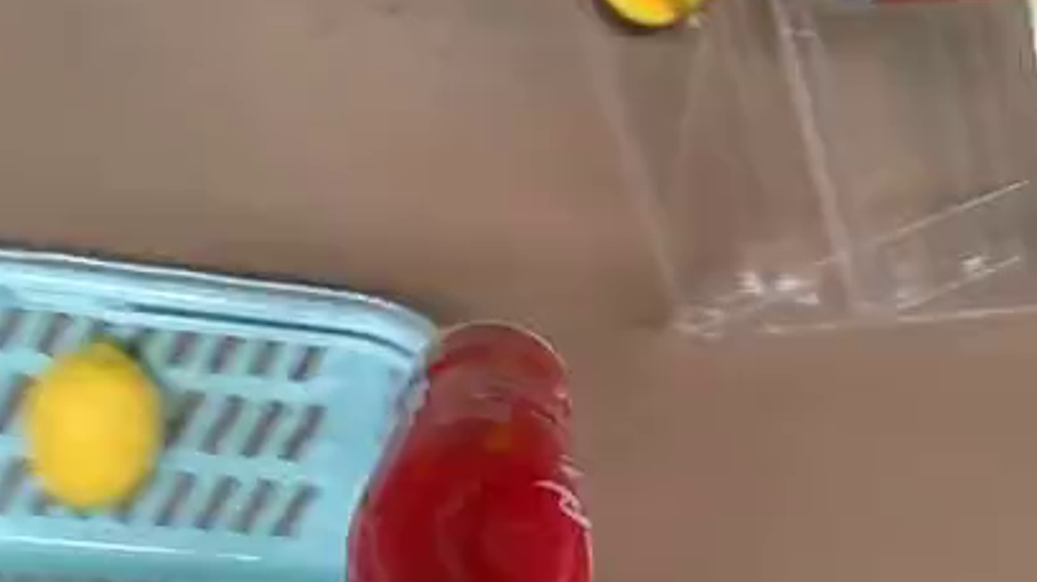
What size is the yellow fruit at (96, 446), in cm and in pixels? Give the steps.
True size ≈ 7.9 cm
Opposite edges: (83, 350), (105, 506)
Apparent size = √((105 - 83)² + (506 - 350)²) = 158 px
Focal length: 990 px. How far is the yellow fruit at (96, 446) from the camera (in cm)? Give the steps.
Depth = focal length · true size / apparent size = 990 · 7.9 / 158 = 49.5 cm
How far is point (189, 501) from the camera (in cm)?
54.8
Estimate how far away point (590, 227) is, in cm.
53.9
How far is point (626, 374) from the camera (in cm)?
56.6
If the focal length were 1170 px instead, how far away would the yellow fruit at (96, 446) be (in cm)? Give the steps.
Depth = focal length · true size / apparent size = 1170 · 7.9 / 158 = 58.5 cm
